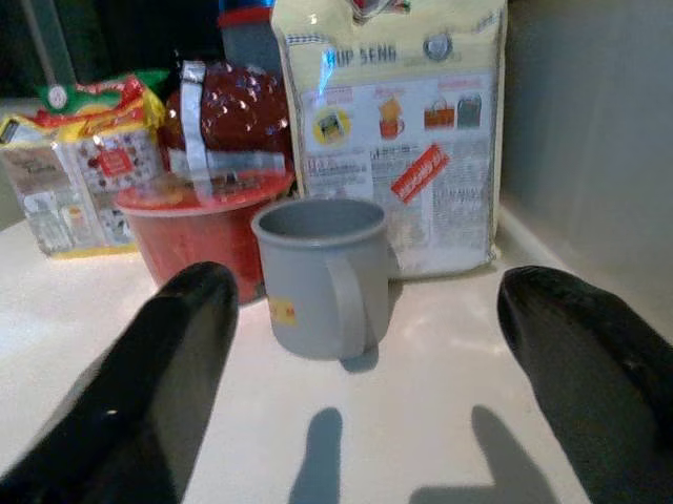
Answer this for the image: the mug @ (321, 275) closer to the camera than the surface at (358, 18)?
Yes
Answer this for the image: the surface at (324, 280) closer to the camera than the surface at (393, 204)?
Yes
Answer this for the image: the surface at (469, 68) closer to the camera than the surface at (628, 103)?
No
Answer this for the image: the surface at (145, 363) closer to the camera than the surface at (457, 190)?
Yes
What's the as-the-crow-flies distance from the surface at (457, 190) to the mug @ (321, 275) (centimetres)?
Close to 12.8 cm.
